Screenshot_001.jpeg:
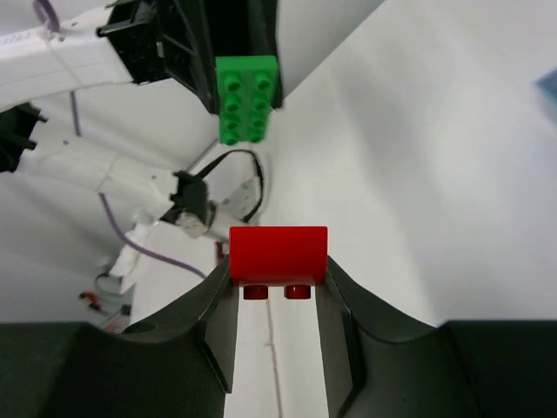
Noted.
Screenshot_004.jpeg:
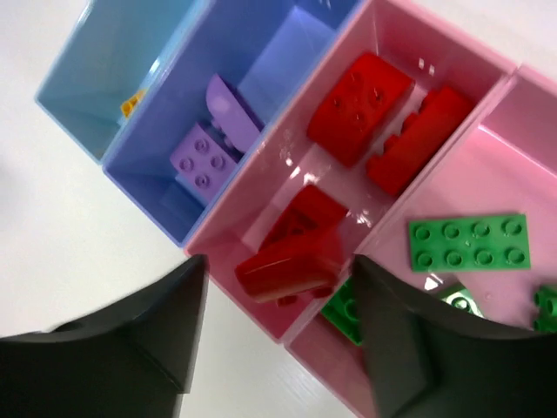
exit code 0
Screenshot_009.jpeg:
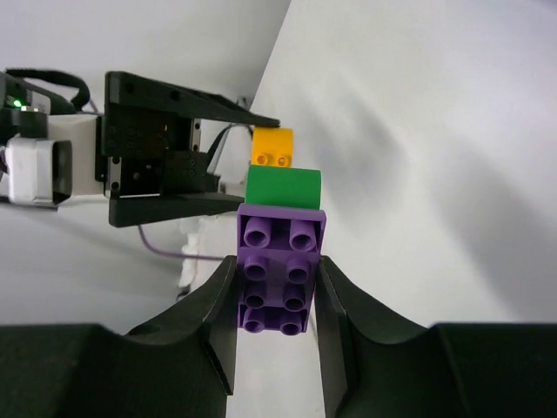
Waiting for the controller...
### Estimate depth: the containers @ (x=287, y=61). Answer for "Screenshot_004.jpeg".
9.6 in.

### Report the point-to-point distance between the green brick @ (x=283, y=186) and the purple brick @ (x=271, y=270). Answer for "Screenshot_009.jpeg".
1.3 in.

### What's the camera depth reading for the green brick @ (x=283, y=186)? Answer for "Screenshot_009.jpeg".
5.4 in.

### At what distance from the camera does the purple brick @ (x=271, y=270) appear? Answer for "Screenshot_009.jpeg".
5.3 in.

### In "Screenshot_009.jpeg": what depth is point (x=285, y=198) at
5.3 in.

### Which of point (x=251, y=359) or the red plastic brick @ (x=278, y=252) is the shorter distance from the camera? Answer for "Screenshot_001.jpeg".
The red plastic brick @ (x=278, y=252).

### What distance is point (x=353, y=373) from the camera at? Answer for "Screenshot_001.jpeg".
2.9 in.

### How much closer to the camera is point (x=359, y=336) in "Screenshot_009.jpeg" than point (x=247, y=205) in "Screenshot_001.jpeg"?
23.0 in.

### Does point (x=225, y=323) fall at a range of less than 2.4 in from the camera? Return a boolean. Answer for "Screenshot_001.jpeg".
False

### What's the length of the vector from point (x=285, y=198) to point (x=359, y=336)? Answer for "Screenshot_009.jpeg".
2.9 in.

